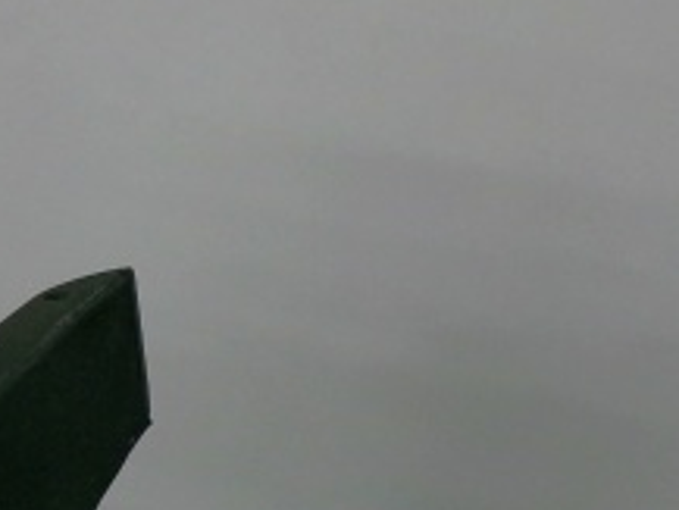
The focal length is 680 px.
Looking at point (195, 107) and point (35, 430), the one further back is point (195, 107).
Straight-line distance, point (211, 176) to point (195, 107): 3 cm.
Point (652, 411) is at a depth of 15 cm.
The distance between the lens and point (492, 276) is 18 cm.
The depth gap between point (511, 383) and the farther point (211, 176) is 4 cm.
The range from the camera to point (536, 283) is 18 cm.
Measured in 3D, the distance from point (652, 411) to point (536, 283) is 4 cm.
